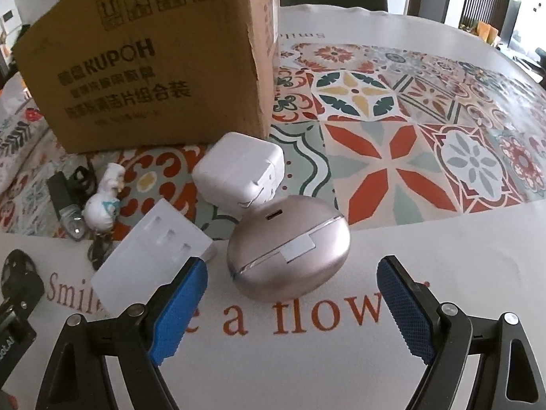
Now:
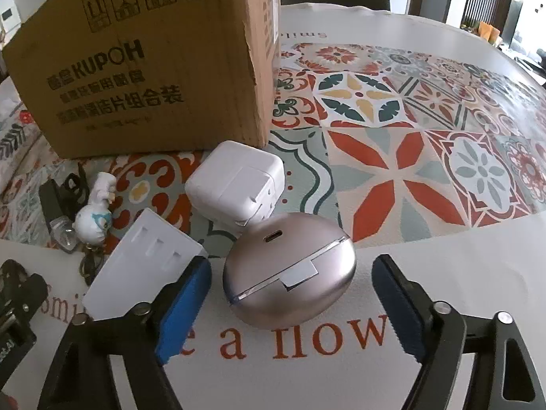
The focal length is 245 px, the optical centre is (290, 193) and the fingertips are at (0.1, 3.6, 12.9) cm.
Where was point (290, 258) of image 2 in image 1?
[290, 233]
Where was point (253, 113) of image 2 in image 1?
[255, 106]
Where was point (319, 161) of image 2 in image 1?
[317, 152]
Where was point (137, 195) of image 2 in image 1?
[145, 184]
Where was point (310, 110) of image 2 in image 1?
[308, 106]
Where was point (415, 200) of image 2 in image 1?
[408, 187]
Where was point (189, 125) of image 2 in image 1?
[195, 119]
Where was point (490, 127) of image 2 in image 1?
[483, 122]
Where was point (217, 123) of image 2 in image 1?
[222, 117]
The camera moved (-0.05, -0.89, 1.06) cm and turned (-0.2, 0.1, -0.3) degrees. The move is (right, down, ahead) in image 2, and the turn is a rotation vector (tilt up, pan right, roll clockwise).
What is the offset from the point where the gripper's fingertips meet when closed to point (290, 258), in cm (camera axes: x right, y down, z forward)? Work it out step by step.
In image 1: (290, 233)
Lens distortion: small
Corrected for the turn = (290, 233) rotated by (0.2, -0.1, 0.3) degrees = (289, 232)
Disparity in y = 232 − 258 = -26 px
Pixels from centre = 232 − 193 = 39 px
Depth = (focal length × move down − pixels from centre × move ahead) / disparity = (245 × (-0.89) − 39 × 1.06) / (-26) = (-218.05 − 41.34) / (-26) = -259.39 / (-26) = 10.0 cm
Right of the camera = (x − centre x) × depth / focal length = (290 − 290) × 10.0 / 245 = 0.0 cm
Down from the camera = (y − centre y) × depth / focal length = (258 − 193) × 10.0 / 245 = 2.7 cm
Offset = (right, down, depth) − fingertips = (0.0, 2.7, 10.0) − (0.1, 3.6, 12.9) = (-0.1, -0.9, -2.9) cm
Between the fingers? maybe
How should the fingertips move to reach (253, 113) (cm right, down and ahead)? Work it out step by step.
In image 1: (255, 106)
Lens distortion: small
Corrected for the turn = (255, 106) rotated by (0.2, -0.1, 0.3) degrees = (255, 105)
Disparity in y = 105 − 113 = -8 px, too small to triangulate
Depth ≈ 13.6 cm
Right of the camera ≈ -2.2 cm
Down from the camera ≈ -4.6 cm
Offset = (right, down, depth) − fingertips = (-2.2, -4.6, 13.6) − (0.1, 3.6, 12.9) = (-2.3, -8.2, 0.7) cm
Between the fingers? no
